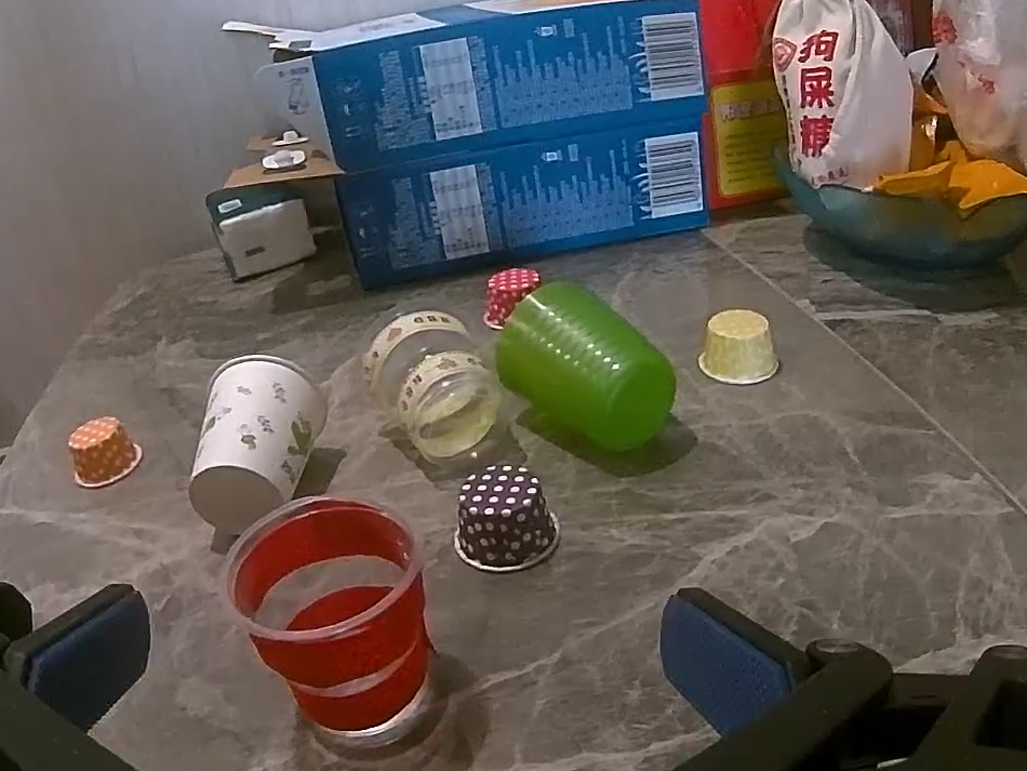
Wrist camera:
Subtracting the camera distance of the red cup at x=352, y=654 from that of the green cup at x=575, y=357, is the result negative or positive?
positive
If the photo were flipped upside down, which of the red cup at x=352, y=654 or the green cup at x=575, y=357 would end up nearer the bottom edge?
the green cup
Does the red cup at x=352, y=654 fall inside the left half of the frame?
yes
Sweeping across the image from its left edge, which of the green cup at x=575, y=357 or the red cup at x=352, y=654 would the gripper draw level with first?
the red cup
